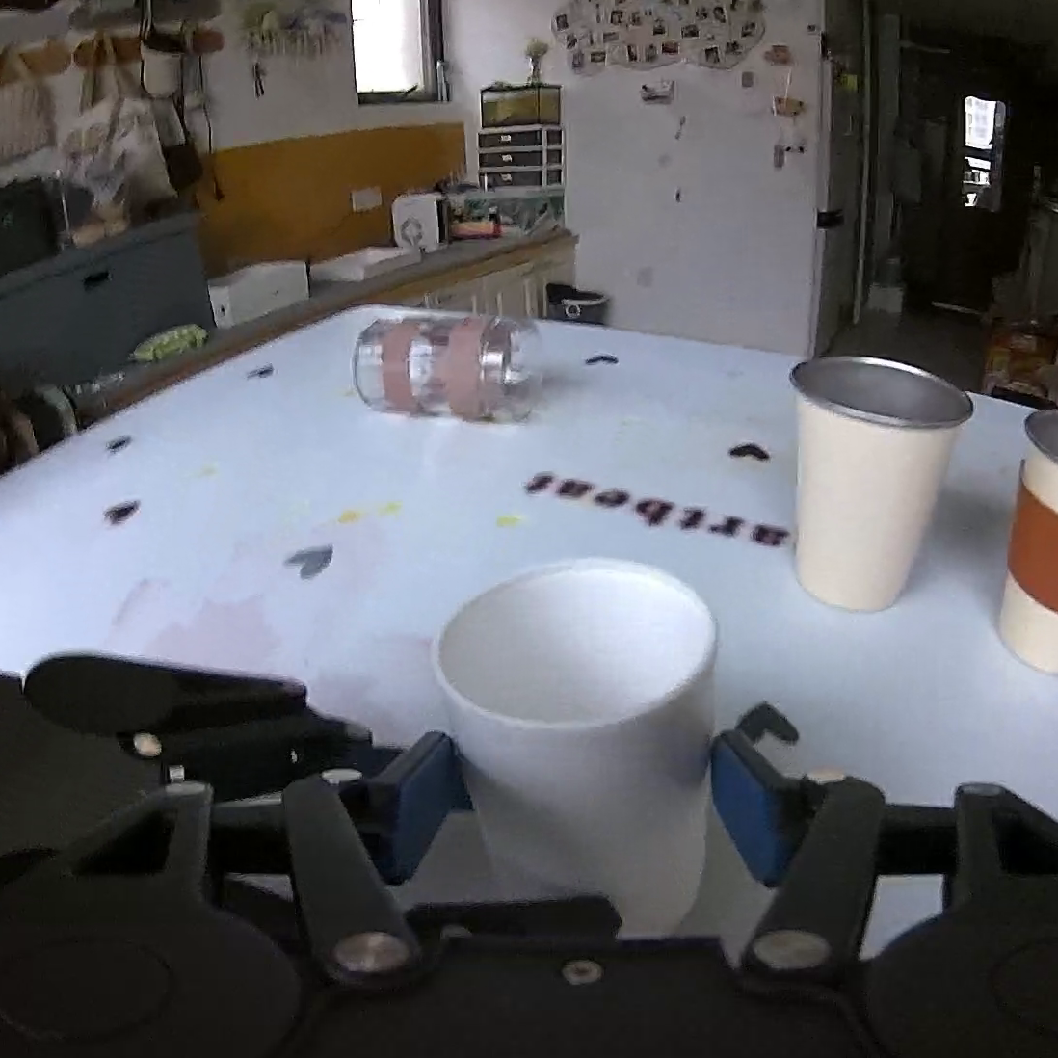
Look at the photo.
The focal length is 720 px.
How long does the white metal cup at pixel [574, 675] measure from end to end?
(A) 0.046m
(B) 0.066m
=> (B) 0.066m
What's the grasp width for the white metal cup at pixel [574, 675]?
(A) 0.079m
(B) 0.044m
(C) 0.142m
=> (B) 0.044m
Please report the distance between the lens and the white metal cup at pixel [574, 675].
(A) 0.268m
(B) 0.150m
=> (B) 0.150m
